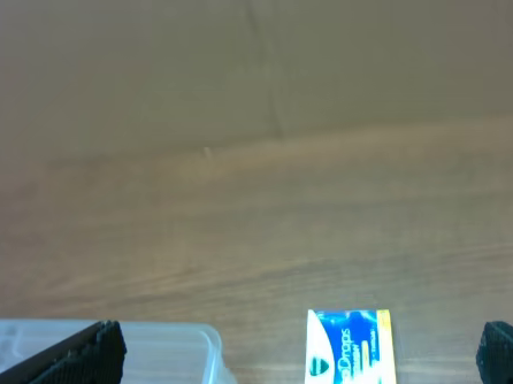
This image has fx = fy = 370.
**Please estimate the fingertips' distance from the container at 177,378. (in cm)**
About 34.3 centimeters

